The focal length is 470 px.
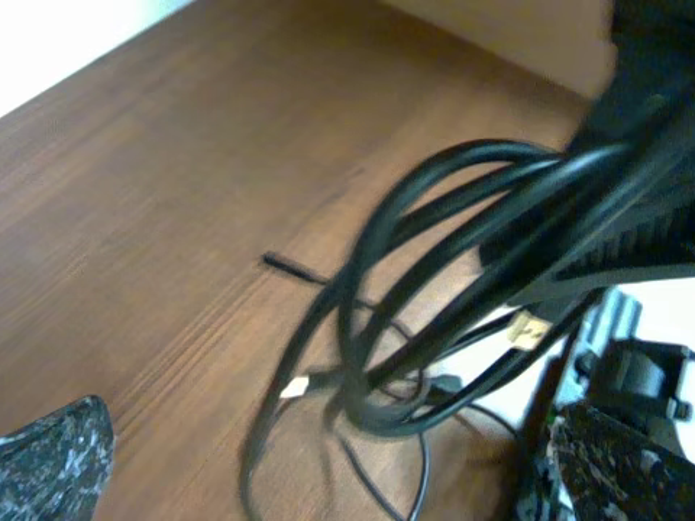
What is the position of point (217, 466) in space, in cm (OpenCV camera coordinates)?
(-11.7, 18.7, 42.2)

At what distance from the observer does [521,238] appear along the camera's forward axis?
0.437ft

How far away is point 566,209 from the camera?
4.96 inches

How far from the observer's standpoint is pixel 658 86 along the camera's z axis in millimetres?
121

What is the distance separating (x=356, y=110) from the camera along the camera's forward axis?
693 millimetres

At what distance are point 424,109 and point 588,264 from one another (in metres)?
0.61

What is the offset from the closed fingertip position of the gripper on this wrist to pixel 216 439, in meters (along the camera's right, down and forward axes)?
(-0.120, 0.132, 0.339)

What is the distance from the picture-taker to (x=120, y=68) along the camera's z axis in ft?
2.22

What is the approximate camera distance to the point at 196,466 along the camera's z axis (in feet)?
1.38

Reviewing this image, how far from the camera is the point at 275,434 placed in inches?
17.48

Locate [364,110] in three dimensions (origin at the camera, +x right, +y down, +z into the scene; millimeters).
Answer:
(25, -222, 695)

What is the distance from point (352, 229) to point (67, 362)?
33.6cm

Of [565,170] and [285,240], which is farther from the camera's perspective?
[285,240]

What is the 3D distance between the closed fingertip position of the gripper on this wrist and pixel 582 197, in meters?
0.09

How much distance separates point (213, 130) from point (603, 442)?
24.91 inches

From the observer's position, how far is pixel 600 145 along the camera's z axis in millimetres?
124

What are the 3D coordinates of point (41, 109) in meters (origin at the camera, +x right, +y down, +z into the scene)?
(-0.406, -0.201, 0.616)

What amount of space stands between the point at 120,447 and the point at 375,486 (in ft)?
0.77

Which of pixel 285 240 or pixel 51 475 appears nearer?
pixel 51 475

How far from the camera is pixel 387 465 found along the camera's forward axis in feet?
1.45

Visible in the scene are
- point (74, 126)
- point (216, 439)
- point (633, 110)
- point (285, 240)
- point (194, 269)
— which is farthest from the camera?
point (74, 126)

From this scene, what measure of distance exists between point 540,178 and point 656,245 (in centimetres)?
4.8

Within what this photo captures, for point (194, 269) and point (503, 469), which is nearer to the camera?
point (503, 469)

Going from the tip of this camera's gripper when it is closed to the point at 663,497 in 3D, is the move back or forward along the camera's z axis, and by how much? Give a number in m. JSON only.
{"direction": "back", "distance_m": 0.028}

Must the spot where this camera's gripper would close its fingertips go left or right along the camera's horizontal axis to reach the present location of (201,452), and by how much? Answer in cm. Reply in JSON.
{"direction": "left", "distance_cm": 13.2}

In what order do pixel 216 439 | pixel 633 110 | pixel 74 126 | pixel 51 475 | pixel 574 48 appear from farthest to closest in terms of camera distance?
1. pixel 574 48
2. pixel 74 126
3. pixel 216 439
4. pixel 633 110
5. pixel 51 475

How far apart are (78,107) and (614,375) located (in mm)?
692
